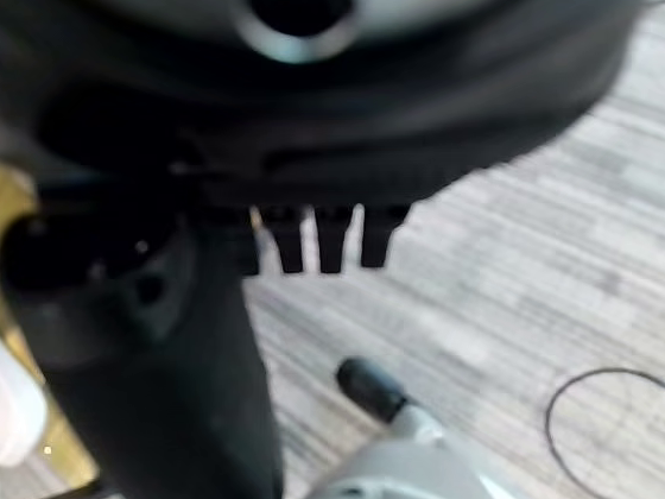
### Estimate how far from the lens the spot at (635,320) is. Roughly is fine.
49 centimeters.

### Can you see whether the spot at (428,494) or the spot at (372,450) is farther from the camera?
The spot at (372,450).

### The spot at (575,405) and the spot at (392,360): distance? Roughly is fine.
24 centimeters.

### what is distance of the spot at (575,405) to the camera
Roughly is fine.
47 centimeters.

